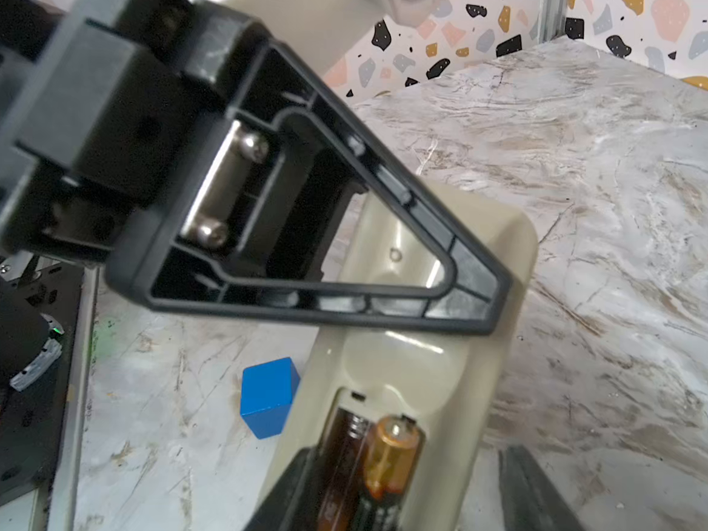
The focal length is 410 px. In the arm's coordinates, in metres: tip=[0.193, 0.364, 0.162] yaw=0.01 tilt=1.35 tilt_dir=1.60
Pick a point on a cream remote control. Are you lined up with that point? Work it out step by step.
Cream remote control: at (474, 378)
Going straight down, the gripper lands at: (406, 467)
Gap right in the picture ≈ 0.017 m
Gap up in the picture ≈ 0.016 m
Picture right, in the arm's axes = (cos(yaw), sin(yaw)) = (cos(0.01), sin(0.01)) = (1.000, 0.010)
Picture up, in the arm's axes = (-sin(yaw), cos(yaw)) = (-0.010, 1.000)
Move = gap right · picture right + gap up · picture up = 0.017 · (1.000, 0.010) + 0.016 · (-0.010, 1.000) = (0.017, 0.016) m
Target = tip + move = (0.193, 0.364) + (0.017, 0.016) = (0.210, 0.380) m
Distance to move = √(0.017² + 0.016²) = 0.023 m
Lined up (within 0.02 m)? 0.023 ≥ 0.02, so no
